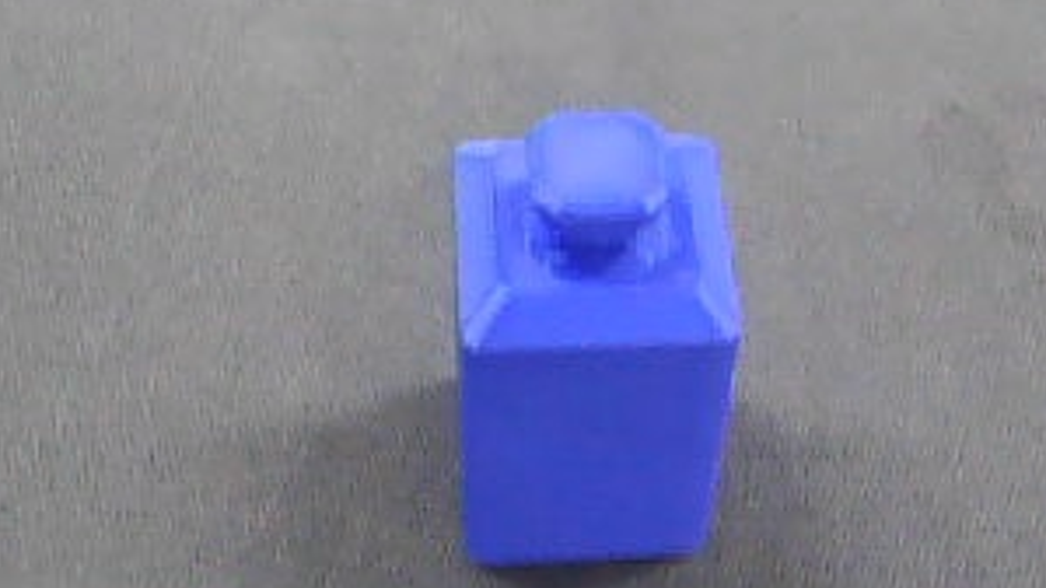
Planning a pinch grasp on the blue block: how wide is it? 4.5 cm
